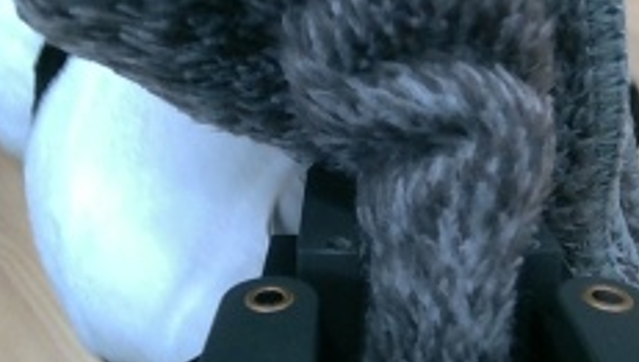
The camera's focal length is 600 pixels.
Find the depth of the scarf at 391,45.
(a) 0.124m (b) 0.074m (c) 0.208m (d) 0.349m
(b) 0.074m
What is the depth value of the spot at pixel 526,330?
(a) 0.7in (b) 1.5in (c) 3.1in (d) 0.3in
(c) 3.1in
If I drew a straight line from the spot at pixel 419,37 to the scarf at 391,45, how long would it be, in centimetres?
0.4cm.
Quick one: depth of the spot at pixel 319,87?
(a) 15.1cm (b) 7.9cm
(b) 7.9cm
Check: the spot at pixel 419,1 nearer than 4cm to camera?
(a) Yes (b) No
(b) No
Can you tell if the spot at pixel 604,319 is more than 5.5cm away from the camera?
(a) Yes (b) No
(a) Yes
